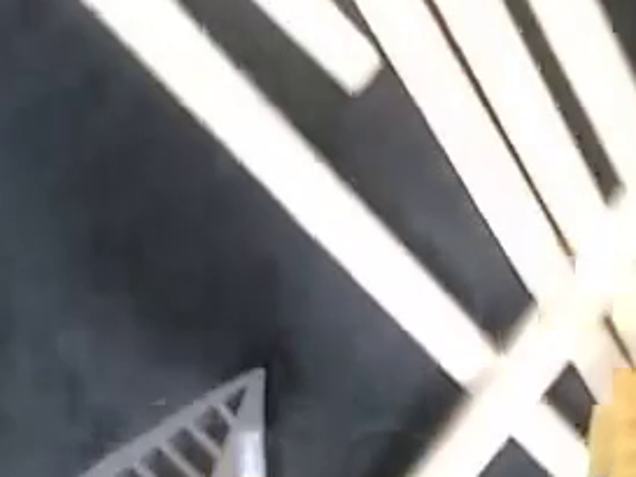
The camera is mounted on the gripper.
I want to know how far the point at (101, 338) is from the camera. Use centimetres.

12.7 cm

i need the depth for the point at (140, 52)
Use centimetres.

11.4 cm

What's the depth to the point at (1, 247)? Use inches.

4.8 in

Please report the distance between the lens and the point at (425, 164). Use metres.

0.122 m

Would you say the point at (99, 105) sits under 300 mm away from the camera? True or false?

True

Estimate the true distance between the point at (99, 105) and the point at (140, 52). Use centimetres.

0.8 cm

